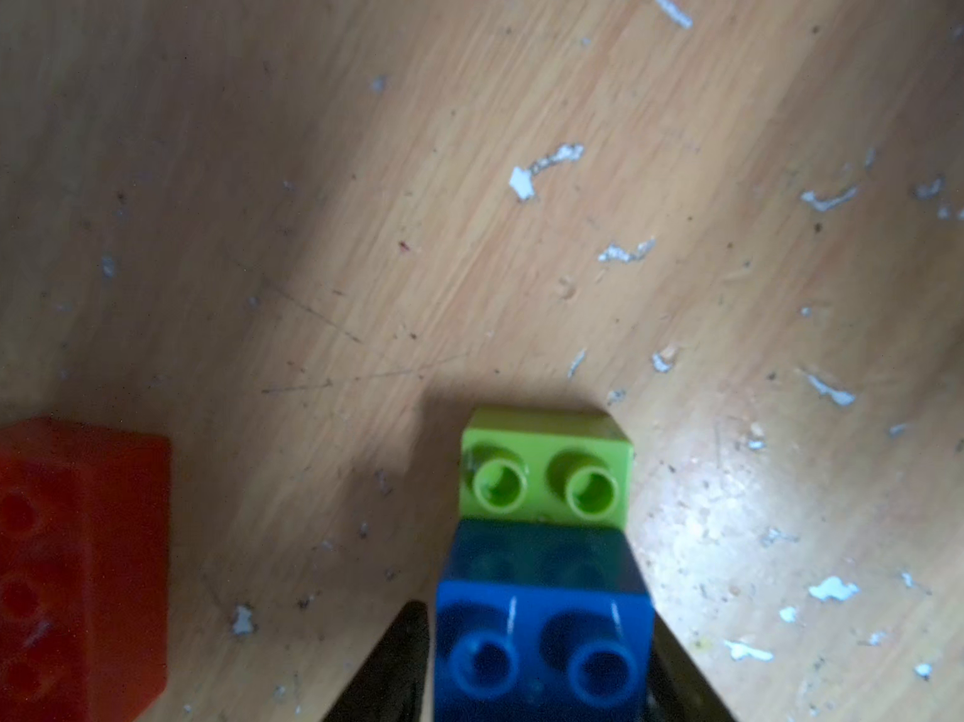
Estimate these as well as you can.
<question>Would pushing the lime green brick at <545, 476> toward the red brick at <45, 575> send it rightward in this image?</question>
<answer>No</answer>
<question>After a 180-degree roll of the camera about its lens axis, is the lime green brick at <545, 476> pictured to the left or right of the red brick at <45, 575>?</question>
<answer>Left</answer>
